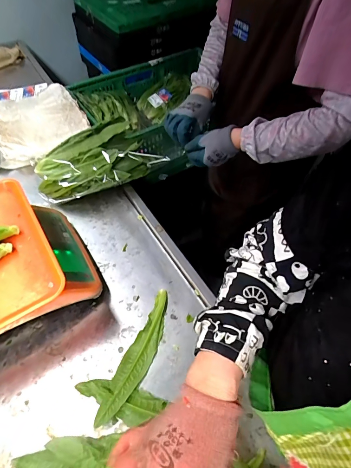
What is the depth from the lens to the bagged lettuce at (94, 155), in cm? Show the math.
Edges: (43, 196), (164, 156)
True size parallel to the image plane ≈ 30.2 cm
Size in pixels = sqrt((164 - 43)^2 + (196 - 156)^2) = 127 px
Focal length ≈ 290 px
Distance = focal length * true size / size in pixels = 290 * 30.2 / 127 = 69.0 cm
